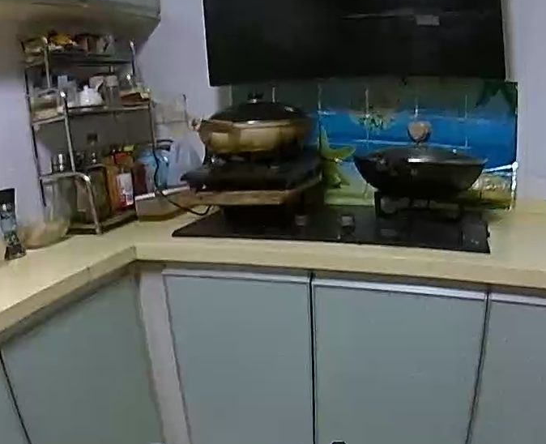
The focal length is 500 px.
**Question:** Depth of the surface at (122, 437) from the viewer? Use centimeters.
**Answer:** 111.0 centimeters

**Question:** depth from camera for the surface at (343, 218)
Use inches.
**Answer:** 48.9 inches

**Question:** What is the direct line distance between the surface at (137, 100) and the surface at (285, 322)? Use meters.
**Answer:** 0.910 meters

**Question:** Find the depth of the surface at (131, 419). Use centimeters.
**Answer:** 115.2 centimeters

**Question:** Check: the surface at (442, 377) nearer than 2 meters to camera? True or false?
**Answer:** true

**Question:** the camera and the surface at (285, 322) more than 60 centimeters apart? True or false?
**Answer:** true

